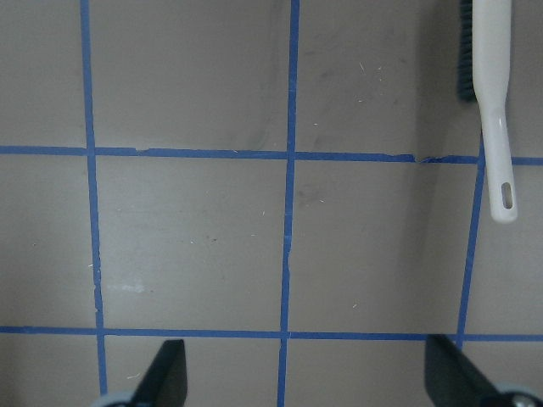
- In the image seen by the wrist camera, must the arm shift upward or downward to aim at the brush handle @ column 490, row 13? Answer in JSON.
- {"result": "up"}
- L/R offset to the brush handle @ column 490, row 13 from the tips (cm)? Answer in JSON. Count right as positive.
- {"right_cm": 21.2}
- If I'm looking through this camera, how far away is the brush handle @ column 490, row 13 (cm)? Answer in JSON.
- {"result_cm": 40.8}
